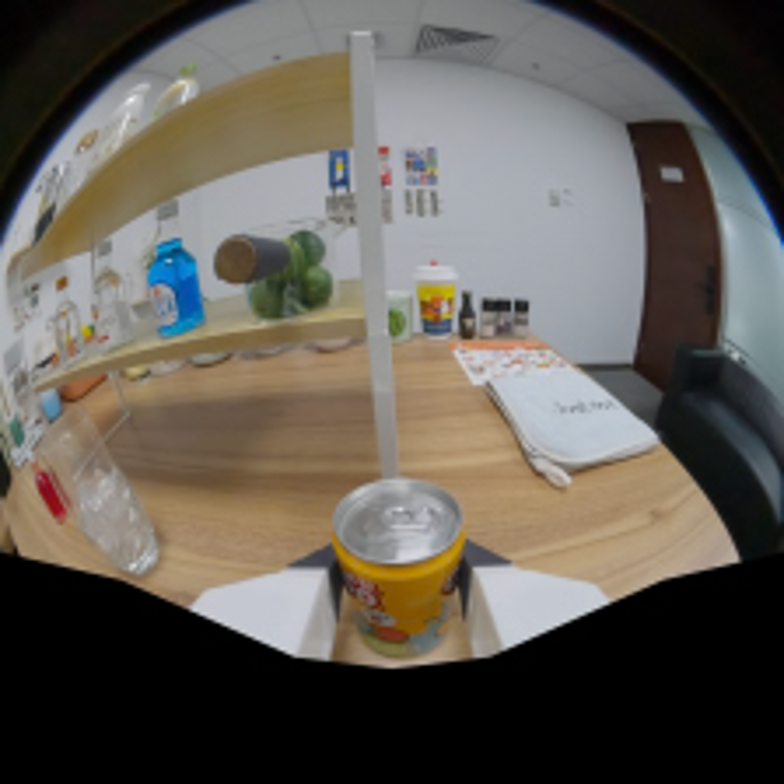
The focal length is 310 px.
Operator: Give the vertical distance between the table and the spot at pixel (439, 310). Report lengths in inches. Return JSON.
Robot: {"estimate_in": 2.6}
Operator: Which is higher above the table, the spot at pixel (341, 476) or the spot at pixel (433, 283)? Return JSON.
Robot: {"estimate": "spot at pixel (433, 283)"}
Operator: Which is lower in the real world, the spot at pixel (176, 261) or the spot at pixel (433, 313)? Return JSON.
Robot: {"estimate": "spot at pixel (433, 313)"}
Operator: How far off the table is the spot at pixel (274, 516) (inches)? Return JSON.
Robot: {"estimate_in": 0.0}
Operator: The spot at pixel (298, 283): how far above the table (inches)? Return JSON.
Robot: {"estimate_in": 7.1}
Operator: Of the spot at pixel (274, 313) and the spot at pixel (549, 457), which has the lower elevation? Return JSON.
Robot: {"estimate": "spot at pixel (549, 457)"}
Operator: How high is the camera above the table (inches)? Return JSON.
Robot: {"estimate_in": 7.7}
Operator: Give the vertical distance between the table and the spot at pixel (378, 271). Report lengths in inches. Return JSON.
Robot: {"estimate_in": 7.2}
